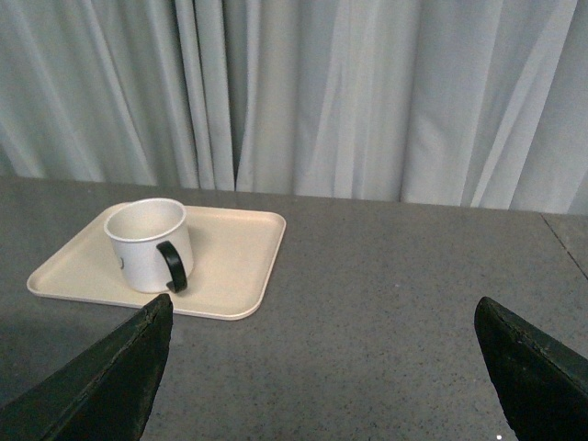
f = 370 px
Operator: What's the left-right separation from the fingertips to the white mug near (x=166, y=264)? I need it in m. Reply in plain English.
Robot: To line the gripper up with the white mug near (x=166, y=264), it needs to move 0.152 meters to the left.
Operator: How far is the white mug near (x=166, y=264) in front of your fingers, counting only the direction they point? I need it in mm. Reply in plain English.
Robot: The approach depth from the fingertips to the white mug near (x=166, y=264) is about 257 millimeters.
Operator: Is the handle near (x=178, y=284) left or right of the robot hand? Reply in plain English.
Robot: Aligning the TCP with the handle near (x=178, y=284) requires a shift to the left.
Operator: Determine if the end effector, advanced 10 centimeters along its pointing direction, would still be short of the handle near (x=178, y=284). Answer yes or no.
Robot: Yes.
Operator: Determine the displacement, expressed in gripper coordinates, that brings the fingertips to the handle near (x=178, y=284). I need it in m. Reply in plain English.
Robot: The TCP reaches the handle near (x=178, y=284) after a tool-frame translation of 0.138 meters to the left, 0.192 meters down and 0.244 meters forward.
